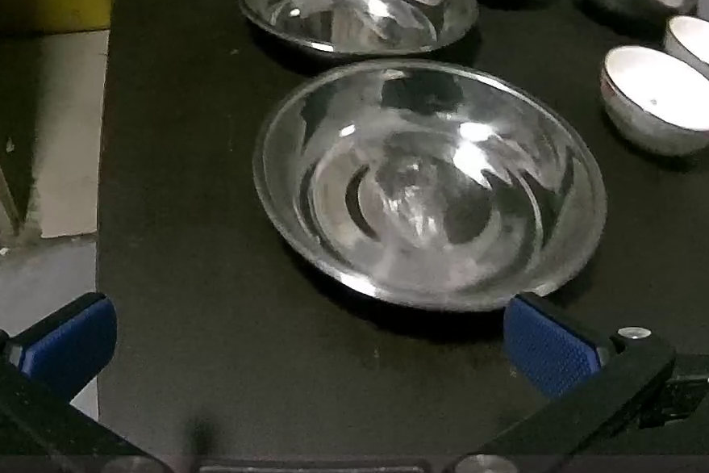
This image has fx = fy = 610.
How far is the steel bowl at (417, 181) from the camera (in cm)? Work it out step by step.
Real size ≈ 15.7 cm
Opposite edges: (256, 151), (604, 220)
Apparent size = √((604 − 256)² + (220 − 151)²) = 355 px
Distance = focal length × real size / apparent size = 610 × 15.7 / 355 = 27.0 cm
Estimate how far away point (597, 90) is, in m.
0.376
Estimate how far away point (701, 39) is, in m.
0.387
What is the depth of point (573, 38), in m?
0.429
